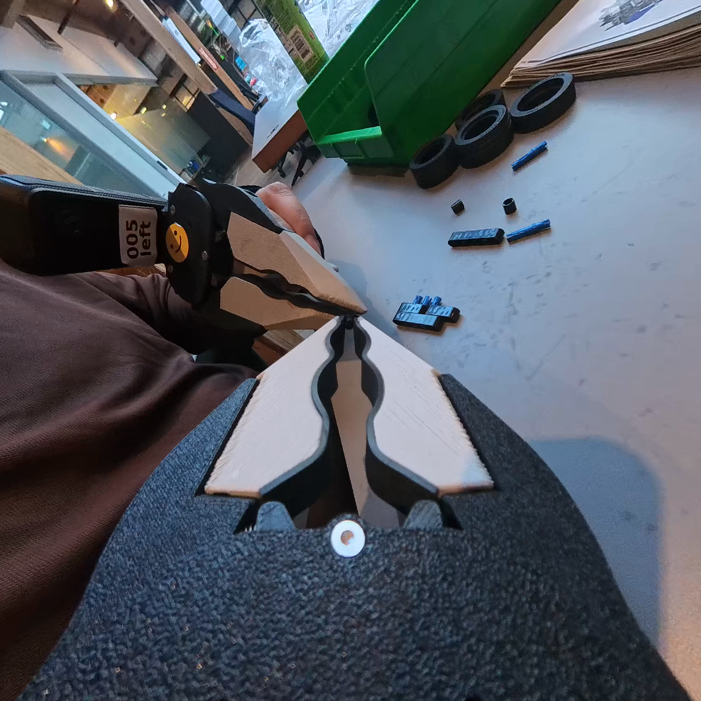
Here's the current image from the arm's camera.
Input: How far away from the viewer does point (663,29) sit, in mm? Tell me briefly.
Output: That's 174 mm.
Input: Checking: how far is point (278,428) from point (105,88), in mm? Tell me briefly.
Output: Around 6934 mm, point to point.
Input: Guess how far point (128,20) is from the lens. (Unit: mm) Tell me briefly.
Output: Close to 4655 mm.
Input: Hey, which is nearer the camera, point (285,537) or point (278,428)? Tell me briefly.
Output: The closer one is point (285,537).
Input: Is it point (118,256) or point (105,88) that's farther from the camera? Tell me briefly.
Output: I'd go with point (105,88).
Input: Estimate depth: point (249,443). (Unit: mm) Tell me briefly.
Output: About 74 mm from the camera.
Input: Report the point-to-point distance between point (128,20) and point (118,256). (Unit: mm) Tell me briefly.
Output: About 7616 mm apart.
